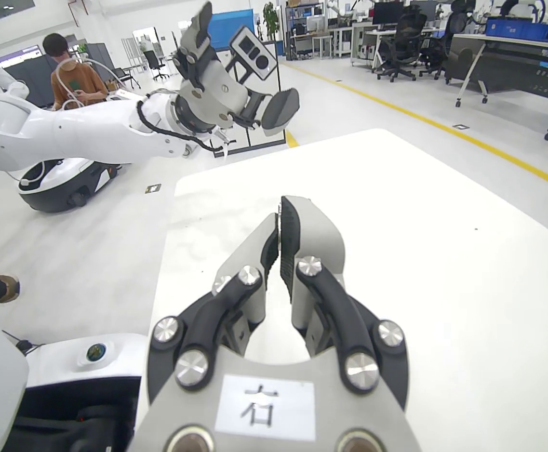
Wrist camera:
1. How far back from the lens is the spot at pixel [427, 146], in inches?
78.6 inches
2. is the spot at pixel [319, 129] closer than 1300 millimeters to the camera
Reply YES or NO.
NO
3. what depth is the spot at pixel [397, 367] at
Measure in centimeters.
6.6 centimeters
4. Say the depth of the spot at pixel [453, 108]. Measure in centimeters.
253.6 centimeters
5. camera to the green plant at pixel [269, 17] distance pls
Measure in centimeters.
468.1 centimeters
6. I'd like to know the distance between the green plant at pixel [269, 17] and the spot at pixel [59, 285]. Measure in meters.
6.200 meters
